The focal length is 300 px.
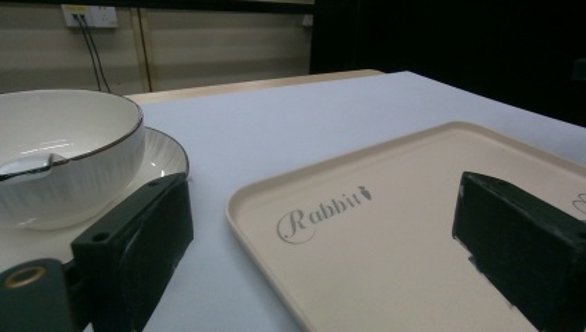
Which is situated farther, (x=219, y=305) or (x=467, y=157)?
(x=467, y=157)

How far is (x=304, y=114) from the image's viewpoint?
416 millimetres

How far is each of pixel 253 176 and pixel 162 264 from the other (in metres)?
0.205

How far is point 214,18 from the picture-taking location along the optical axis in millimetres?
1397

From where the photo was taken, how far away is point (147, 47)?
1.289 metres

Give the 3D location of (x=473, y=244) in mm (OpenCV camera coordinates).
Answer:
(52, 22, 85)

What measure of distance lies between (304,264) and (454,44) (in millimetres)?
1244

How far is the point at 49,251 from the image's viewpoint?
180 mm

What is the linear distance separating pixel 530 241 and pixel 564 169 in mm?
379

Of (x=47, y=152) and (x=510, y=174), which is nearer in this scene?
(x=47, y=152)

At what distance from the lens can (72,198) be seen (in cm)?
16.2

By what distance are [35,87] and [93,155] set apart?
1.309 m

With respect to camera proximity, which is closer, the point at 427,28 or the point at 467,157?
the point at 467,157

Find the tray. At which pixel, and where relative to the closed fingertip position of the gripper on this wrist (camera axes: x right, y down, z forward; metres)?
(386, 228), offset (0.063, 0.042, 0.121)

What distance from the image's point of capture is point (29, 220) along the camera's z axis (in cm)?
16.1

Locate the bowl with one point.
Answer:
[68, 159]

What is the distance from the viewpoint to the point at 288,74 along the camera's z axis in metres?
1.805

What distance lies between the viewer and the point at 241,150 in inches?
12.51

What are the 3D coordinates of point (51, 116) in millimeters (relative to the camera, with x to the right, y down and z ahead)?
(-179, -37, 221)
